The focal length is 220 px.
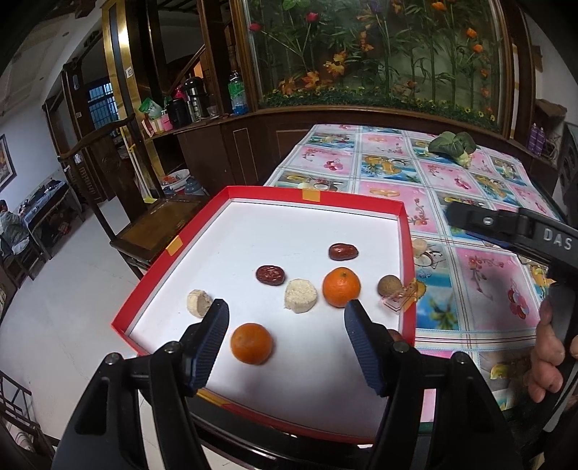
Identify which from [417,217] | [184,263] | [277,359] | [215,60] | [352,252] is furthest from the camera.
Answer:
[215,60]

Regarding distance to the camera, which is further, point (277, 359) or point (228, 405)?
point (277, 359)

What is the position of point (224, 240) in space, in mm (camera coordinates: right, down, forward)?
(-80, -5, 279)

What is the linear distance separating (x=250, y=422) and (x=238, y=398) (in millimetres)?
22

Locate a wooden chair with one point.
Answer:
[145,217]

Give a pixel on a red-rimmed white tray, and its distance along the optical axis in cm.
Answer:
[406,231], 22.1 cm

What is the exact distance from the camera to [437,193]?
33.1 cm

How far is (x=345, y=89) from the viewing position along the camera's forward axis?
1119mm

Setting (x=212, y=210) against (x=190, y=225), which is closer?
(x=190, y=225)

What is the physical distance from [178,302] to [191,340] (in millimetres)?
156

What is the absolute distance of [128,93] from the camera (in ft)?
4.077

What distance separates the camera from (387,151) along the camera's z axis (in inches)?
19.35

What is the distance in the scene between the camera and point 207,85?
4.462 ft

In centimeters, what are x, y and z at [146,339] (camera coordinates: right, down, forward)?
(-14.4, 9.7, 18.0)

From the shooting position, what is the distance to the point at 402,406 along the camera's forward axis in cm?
4.5

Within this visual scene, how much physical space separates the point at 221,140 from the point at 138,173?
87.1cm

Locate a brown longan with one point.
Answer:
(389,285)

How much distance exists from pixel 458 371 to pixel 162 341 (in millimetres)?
228

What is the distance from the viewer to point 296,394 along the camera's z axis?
13.8 cm

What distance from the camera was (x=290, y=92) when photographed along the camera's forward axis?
1.209m

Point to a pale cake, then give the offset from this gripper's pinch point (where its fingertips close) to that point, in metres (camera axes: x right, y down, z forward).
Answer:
[301, 295], offset (0.012, 0.008, 0.055)
